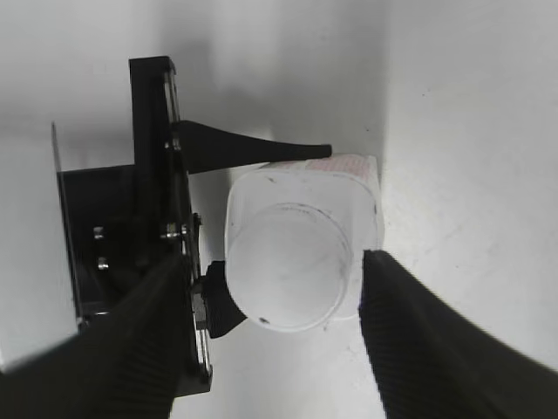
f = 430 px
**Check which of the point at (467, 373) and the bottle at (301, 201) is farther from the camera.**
bottle at (301, 201)

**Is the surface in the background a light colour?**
Yes, it is pale grey.

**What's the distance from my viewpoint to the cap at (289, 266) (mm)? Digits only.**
122

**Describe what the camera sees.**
A white container with a round white top sits on a plain, pale grey surface. A black mechanical gripper with screws along it is on the left, with pointed black parts reaching toward the container. Dark, blurry shapes fill the bottom corners of the view.

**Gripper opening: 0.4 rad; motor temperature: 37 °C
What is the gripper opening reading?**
0.4 rad

